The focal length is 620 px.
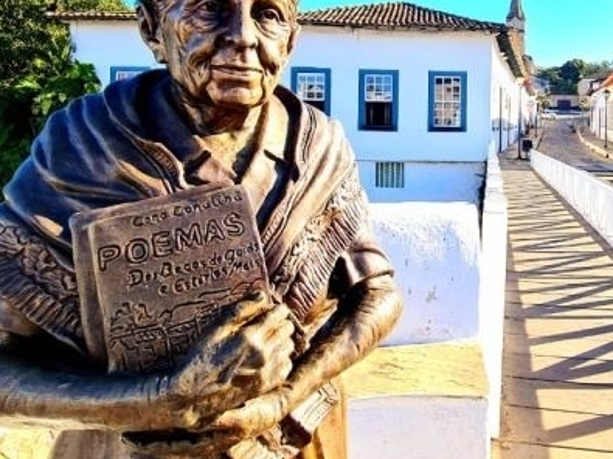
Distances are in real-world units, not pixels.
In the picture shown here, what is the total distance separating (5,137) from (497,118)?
56.2 ft

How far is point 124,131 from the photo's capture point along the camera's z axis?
112cm

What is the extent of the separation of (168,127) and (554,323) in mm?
4692

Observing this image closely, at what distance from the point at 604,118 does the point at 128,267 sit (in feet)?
136

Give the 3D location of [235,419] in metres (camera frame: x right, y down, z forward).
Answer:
(-0.10, 0.28, 0.99)

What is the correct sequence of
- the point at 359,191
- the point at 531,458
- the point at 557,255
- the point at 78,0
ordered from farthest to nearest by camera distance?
1. the point at 78,0
2. the point at 557,255
3. the point at 531,458
4. the point at 359,191

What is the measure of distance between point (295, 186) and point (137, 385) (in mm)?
429

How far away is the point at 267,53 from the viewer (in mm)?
1100

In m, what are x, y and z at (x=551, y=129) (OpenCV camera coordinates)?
(21.10, -8.63, 50.89)

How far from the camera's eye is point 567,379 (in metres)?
3.98

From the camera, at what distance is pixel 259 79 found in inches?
42.7

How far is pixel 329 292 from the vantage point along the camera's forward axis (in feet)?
4.22

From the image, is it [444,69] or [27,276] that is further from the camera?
[444,69]

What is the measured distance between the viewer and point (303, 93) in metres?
19.4

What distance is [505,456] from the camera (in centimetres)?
317

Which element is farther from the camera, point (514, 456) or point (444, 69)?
point (444, 69)

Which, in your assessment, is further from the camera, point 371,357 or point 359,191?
point 371,357

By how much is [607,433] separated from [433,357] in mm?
1634

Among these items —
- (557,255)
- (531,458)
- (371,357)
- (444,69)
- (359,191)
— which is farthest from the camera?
(444,69)

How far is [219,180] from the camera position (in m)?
1.14

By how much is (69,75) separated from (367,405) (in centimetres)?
1949

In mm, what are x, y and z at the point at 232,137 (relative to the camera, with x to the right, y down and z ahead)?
(-132, -172, 1193)

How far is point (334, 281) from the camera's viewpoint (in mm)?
1281
